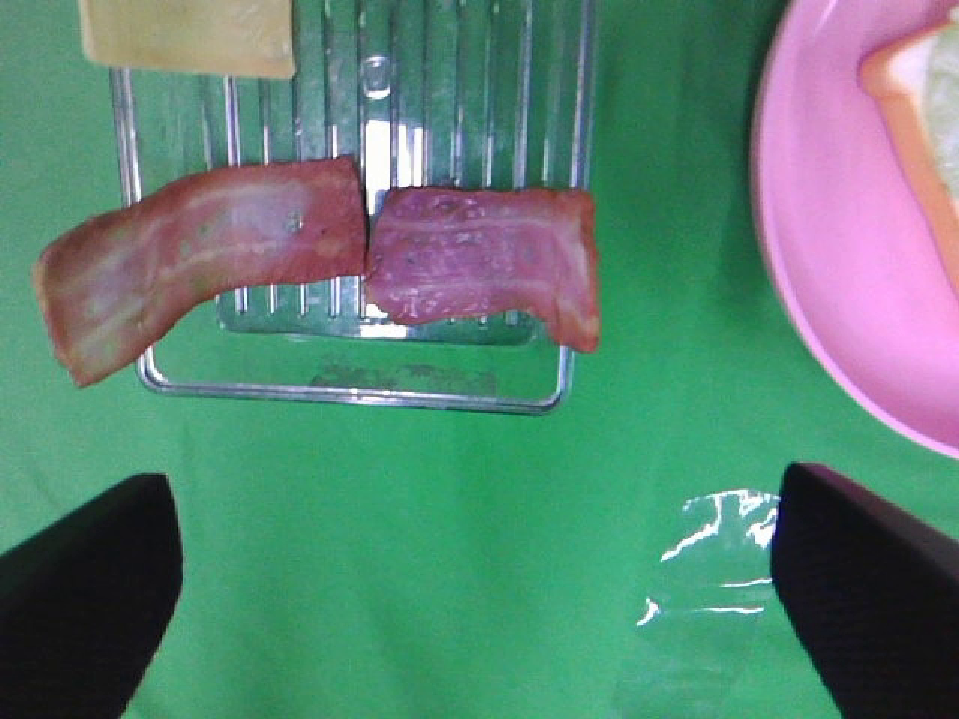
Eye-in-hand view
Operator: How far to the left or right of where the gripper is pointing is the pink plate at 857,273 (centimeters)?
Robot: Right by 13.5 cm
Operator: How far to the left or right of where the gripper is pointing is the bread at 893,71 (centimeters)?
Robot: Right by 12.9 cm
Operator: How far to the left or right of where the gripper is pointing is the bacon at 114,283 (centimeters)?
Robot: Left by 9.9 cm
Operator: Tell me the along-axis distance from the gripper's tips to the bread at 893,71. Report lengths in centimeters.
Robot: 13.6 cm
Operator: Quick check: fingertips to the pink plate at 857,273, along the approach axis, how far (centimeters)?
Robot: 14.6 cm
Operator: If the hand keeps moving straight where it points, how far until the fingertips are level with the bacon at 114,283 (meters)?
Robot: 0.097 m
